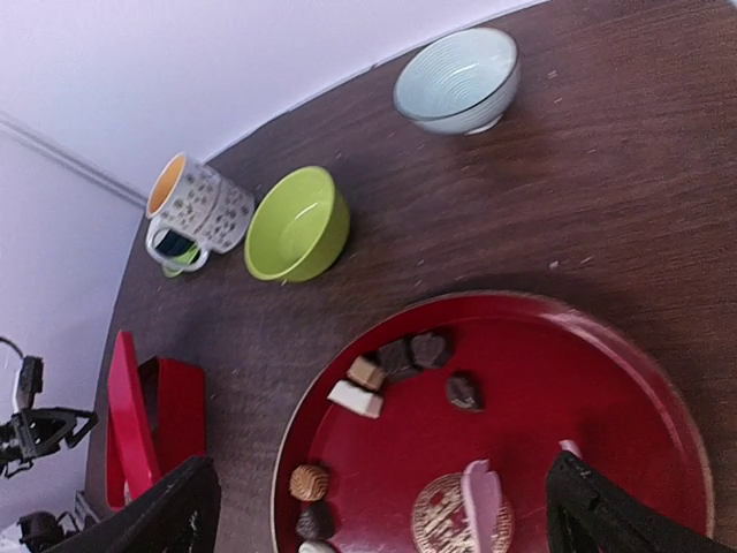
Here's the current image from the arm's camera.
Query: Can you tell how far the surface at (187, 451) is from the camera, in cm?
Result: Roughly 36.2 centimetres from the viewpoint.
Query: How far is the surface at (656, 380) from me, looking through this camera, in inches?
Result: 6.3 inches.
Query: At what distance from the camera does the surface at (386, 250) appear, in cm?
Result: 33.6 centimetres from the camera.
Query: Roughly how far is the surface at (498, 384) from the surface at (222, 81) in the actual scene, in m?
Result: Best guess: 0.571 metres.
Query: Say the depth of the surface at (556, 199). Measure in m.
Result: 0.261 metres, roughly.
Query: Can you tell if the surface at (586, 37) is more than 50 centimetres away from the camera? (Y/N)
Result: N
